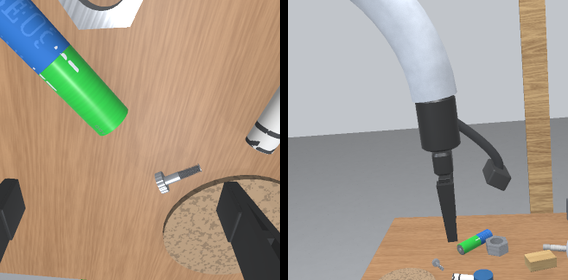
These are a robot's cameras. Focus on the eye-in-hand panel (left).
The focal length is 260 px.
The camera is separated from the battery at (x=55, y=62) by 9.9 cm.
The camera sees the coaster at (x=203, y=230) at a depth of 17.2 cm.
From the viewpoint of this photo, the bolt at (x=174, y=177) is 14.4 cm away.
